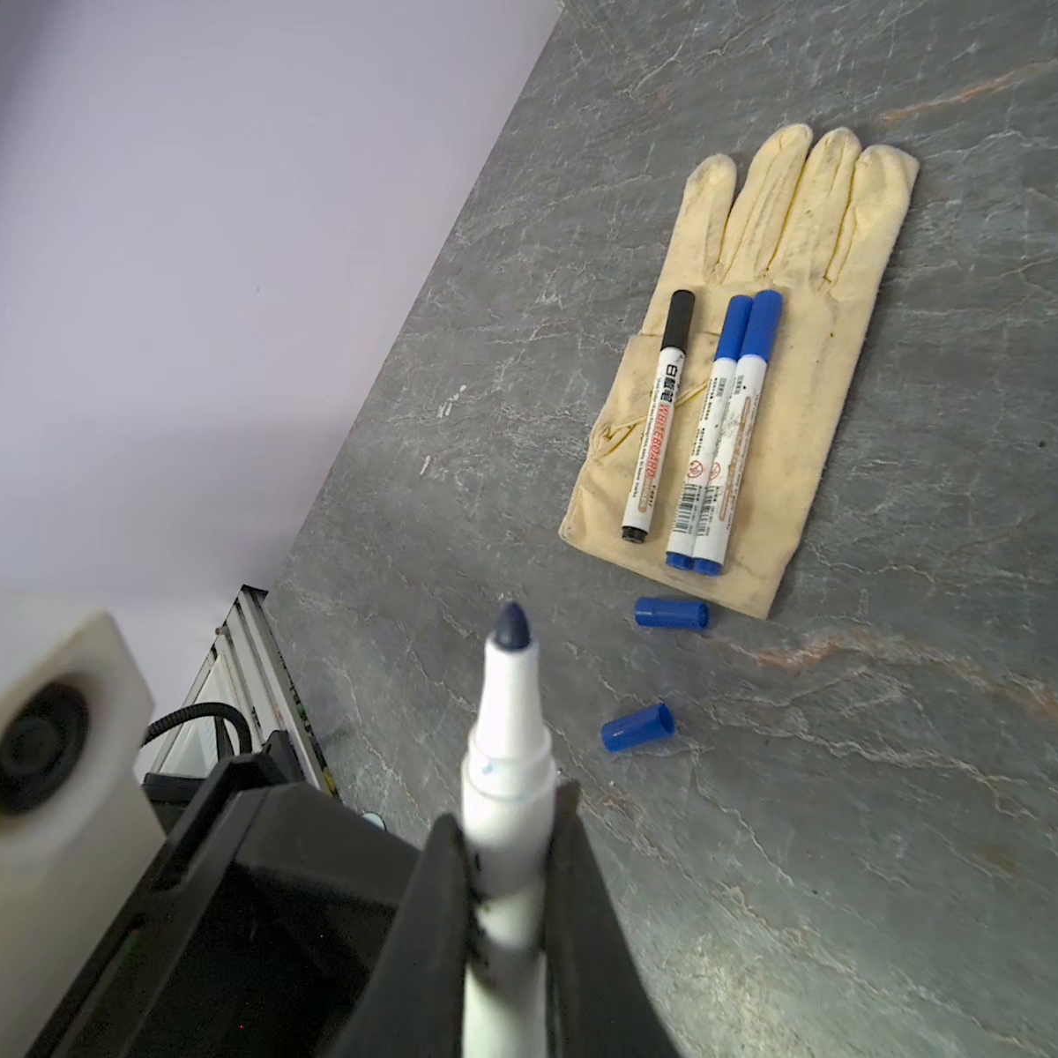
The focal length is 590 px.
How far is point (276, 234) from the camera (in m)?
0.578
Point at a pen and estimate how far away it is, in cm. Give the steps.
Pixel: (646, 475)
Edges: (632, 541), (687, 290)
Span in the image = √((687 − 632)² + (541 − 290)²) = 257 px
True span ≈ 13.7 cm
Distance from the camera = focal length × true span / span in the image = 590 × 13.7 / 257 = 31.5 cm
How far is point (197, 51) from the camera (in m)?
0.501
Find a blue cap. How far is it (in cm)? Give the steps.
Pixel: (646, 725)
Edges: (602, 740), (672, 717)
Span in the image = √((672 − 602)² + (740 − 717)²) = 74 px
True span ≈ 3.5 cm
Distance from the camera = focal length × true span / span in the image = 590 × 3.5 / 74 = 27.9 cm
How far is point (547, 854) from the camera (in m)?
0.081
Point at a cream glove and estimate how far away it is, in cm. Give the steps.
Pixel: (805, 236)
Edges: (662, 582), (809, 150)
Span in the image = √((809 − 662)² + (582 − 150)²) = 456 px
True span ≈ 23.2 cm
Distance from the camera = focal length × true span / span in the image = 590 × 23.2 / 456 = 30.0 cm
